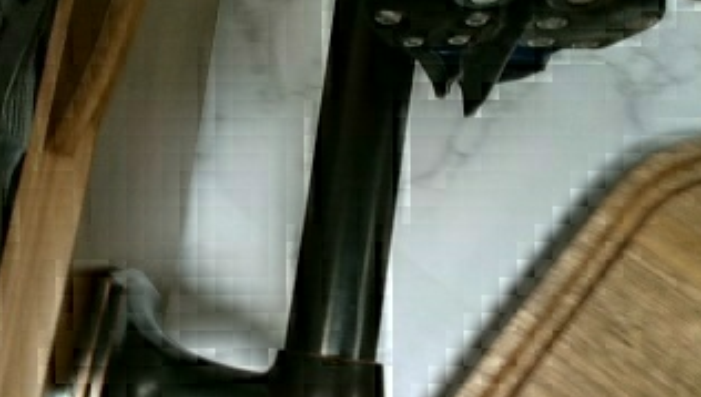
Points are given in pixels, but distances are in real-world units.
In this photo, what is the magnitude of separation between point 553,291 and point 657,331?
0.04 meters

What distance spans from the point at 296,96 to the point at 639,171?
11.9 centimetres

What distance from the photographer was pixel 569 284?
225 millimetres

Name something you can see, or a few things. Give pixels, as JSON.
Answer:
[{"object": "bar", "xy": [347, 233]}]

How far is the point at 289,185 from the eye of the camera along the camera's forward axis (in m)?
0.24

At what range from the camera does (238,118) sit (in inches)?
9.52

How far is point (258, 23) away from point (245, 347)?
0.12 metres

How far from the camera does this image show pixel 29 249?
4.17 inches

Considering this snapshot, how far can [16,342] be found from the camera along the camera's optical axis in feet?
0.34

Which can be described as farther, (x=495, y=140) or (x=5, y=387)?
(x=495, y=140)

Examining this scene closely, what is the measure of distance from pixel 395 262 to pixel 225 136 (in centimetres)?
7.5

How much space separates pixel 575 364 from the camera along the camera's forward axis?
22.1cm

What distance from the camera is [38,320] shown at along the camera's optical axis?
0.10m

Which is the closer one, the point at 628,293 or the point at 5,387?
the point at 5,387

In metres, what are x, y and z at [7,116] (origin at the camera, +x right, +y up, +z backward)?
(-0.059, 0.014, -0.117)

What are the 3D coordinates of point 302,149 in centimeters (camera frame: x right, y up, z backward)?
(-1.7, 1.7, -24.1)

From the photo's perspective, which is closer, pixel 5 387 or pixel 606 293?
pixel 5 387

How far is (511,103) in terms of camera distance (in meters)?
0.25
